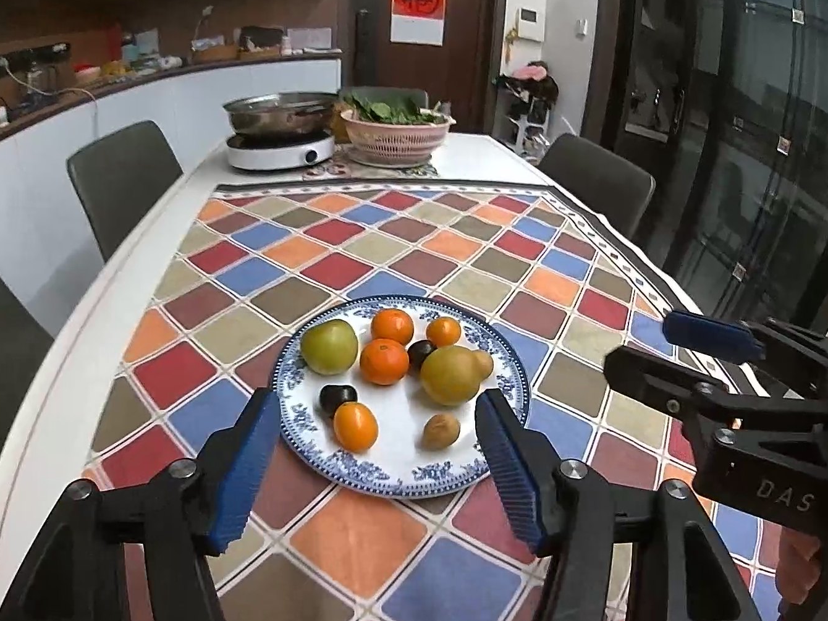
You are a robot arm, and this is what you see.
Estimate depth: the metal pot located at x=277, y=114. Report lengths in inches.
26.6
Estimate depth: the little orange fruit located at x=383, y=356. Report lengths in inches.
12.1
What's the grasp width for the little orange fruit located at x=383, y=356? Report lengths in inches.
1.6
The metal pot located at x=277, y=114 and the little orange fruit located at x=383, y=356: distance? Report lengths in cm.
59.1
